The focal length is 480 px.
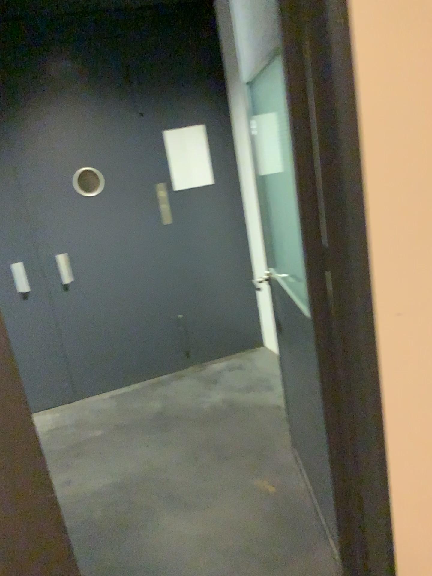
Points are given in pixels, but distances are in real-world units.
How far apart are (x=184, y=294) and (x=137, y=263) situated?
45 centimetres

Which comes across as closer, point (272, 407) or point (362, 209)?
point (362, 209)

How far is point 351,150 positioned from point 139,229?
2529mm

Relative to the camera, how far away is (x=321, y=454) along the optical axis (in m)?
1.90

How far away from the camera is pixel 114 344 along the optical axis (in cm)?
364

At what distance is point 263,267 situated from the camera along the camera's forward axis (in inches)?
148

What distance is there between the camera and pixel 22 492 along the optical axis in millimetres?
1187

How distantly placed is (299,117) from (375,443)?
3.04 feet

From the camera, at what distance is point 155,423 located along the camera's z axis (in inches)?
121

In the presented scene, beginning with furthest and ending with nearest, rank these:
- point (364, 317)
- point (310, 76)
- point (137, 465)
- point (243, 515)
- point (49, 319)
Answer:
1. point (49, 319)
2. point (137, 465)
3. point (243, 515)
4. point (364, 317)
5. point (310, 76)

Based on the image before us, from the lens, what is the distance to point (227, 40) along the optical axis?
2.04m

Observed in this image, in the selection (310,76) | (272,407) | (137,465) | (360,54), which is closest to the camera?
(360,54)

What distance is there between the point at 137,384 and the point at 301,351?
87.4 inches

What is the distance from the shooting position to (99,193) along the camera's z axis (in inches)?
133

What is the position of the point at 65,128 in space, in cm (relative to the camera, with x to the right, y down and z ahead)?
(-100, -102, 321)

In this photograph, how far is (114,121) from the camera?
10.8 ft

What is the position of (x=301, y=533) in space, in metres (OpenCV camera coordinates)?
(0.36, 1.05, 2.01)

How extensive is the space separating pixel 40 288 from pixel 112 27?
5.96 ft

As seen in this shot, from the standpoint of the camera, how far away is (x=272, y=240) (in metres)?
3.74

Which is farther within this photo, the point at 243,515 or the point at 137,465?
the point at 137,465

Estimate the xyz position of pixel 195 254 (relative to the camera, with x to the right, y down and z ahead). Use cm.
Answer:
(-15, -21, 369)

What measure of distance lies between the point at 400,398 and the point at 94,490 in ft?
5.86

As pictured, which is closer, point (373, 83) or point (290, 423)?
point (373, 83)
